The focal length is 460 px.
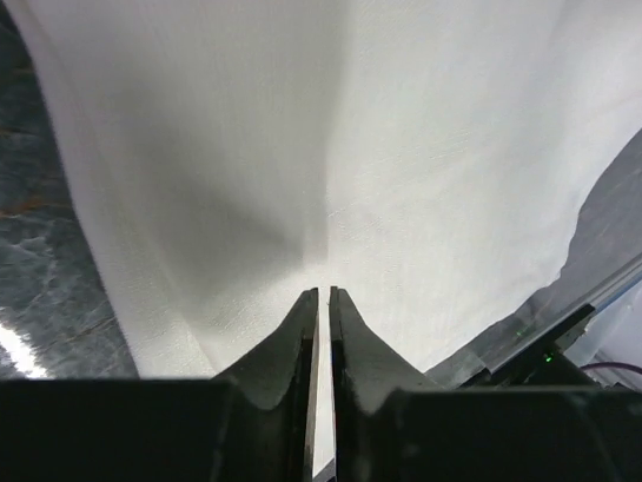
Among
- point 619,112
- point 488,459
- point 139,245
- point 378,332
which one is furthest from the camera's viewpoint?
point 619,112

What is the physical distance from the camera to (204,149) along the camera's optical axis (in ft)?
0.381

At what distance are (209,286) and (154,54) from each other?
0.238 feet

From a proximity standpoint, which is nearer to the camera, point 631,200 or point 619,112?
point 619,112

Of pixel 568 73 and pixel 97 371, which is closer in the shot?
pixel 97 371

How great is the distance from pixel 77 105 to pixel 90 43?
0.013m

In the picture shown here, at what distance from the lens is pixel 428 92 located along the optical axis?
15.1 cm

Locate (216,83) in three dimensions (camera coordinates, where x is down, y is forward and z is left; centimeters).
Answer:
(-3.7, 10.8, 2.4)

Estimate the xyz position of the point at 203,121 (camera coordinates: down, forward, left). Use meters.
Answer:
(-0.029, 0.112, 0.028)

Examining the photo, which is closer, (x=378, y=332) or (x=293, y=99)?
(x=293, y=99)

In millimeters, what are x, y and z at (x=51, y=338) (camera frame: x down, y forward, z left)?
(26, 123, 72)

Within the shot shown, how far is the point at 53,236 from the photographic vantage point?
107 mm

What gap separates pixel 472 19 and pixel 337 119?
2.19 inches

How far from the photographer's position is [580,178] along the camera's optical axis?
0.271 m

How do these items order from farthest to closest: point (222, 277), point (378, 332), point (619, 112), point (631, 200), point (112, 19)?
1. point (631, 200)
2. point (619, 112)
3. point (378, 332)
4. point (222, 277)
5. point (112, 19)

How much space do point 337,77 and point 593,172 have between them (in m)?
0.222

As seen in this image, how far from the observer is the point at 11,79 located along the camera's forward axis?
0.085m

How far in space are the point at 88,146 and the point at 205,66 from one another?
31mm

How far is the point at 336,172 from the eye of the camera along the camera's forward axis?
14.8cm

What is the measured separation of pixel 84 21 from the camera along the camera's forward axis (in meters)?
0.086

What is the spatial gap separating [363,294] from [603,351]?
73.6 cm

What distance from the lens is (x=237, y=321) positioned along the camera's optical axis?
0.537 ft

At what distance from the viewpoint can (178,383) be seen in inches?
1.52
